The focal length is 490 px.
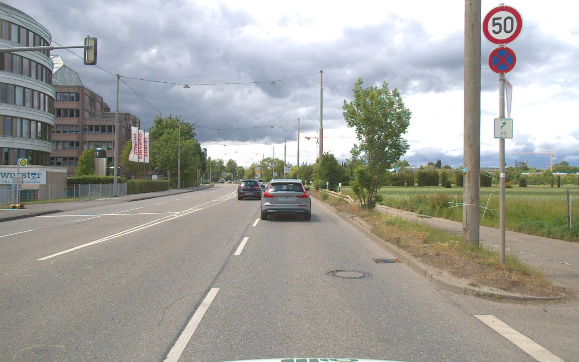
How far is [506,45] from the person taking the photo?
7.53m

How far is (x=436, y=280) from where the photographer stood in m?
7.35

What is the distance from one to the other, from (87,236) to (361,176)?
10.4 m

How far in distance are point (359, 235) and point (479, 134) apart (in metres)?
5.45

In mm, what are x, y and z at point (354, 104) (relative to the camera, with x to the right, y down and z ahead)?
(2434, -2813, 19620)

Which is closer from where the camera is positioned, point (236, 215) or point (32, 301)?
point (32, 301)

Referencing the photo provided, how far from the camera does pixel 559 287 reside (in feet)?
25.7

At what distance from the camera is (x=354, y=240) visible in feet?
41.1

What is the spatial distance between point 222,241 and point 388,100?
9.66m

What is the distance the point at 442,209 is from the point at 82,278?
26262 mm

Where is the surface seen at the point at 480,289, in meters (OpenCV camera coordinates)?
(2.55, 1.46, 6.69)

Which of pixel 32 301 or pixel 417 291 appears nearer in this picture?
pixel 32 301

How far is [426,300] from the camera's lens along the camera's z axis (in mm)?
6517

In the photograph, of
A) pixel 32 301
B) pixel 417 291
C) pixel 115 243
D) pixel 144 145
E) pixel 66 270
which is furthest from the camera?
pixel 144 145

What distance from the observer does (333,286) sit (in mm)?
7107

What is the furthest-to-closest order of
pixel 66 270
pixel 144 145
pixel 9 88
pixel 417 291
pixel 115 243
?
pixel 144 145 → pixel 9 88 → pixel 115 243 → pixel 66 270 → pixel 417 291

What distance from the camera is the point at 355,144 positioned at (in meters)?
21.0

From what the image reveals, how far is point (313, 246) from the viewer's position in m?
11.3

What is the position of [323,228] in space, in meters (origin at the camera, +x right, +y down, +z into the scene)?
(0.92, 1.52, 15.44)

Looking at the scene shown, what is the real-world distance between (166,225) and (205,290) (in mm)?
9905

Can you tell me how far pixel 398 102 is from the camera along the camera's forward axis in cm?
2014

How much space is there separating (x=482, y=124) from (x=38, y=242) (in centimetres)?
1079

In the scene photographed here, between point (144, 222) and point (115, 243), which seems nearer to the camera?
point (115, 243)
